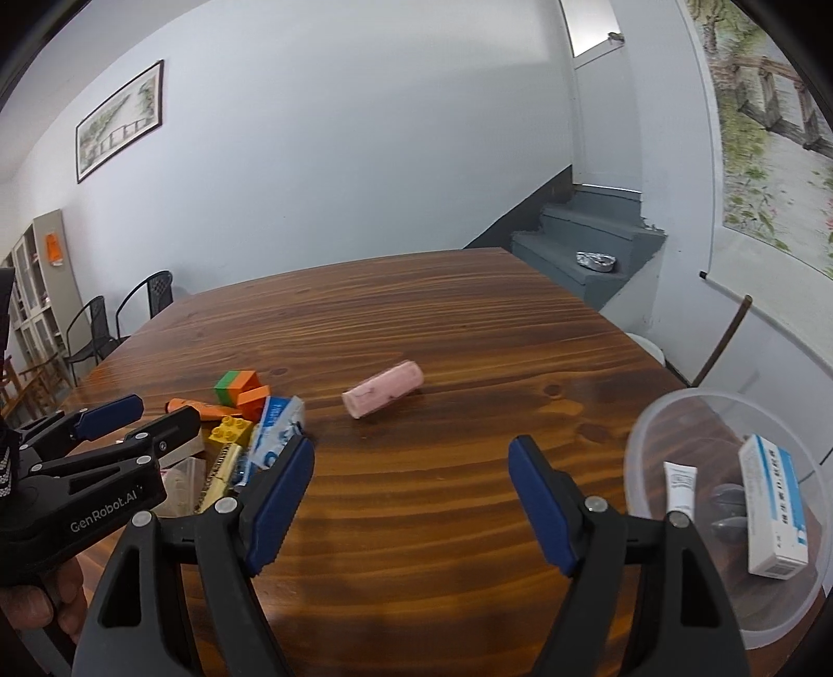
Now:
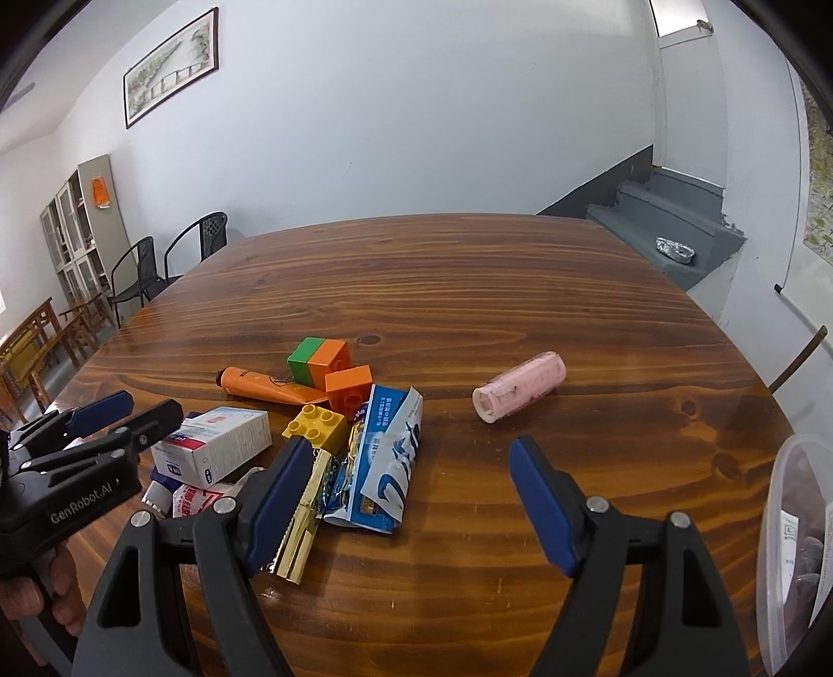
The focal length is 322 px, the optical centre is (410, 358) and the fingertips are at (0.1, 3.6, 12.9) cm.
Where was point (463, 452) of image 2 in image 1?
[337, 441]
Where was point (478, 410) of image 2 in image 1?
[349, 410]
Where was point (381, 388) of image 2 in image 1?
[274, 398]
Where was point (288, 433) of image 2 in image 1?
[212, 436]
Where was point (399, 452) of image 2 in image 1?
[282, 438]
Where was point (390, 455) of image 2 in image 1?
[276, 441]
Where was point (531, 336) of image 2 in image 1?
[409, 353]
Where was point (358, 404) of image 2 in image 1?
[262, 414]
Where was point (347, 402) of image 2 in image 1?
[254, 412]
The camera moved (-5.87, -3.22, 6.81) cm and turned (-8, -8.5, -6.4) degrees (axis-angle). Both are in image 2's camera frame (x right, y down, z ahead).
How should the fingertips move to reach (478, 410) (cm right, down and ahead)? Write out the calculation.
Match in image 1: (349, 410)
Lens distortion: small
With the camera's turn undone = (349, 410) rotated by (8, 8.5, 6.4) degrees = (395, 360)
Shift in x = 395 - 478 = -83 px
Pixels from centre = 395 - 410 = -15 px
Depth = (focal length * move right - pixels from centre * move ahead) / shift = (322 * (-5.87) - (-15) * 6.81) / (-83) = (-1890.14 - (-102.15)) / (-83) = -1787.99 / (-83) = 21.5 cm
Right of the camera ≈ 4.7 cm
Down from the camera ≈ 3.6 cm
Offset = (right, down, depth) - fingertips = (4.7, 3.6, 21.5) - (0.1, 3.6, 12.9) = (4.6, 0.0, 8.6) cm
Between the fingers? no
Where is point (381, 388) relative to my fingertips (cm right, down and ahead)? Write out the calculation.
Match in image 1: (274, 398)
Lens distortion: too large to triangulate
Estimated depth ≈ 19.9 cm
Right of the camera = (x - centre x) * depth / focal length = (381 - 410) * 19.9 / 322 = -1.8 cm
Down from the camera = (y - centre y) * depth / focal length = (388 - 358) * 19.9 / 322 = 1.9 cm
Offset = (right, down, depth) - fingertips = (-1.8, 1.9, 19.9) - (0.1, 3.6, 12.9) = (-1.9, -1.7, 7.0) cm
Between the fingers? no
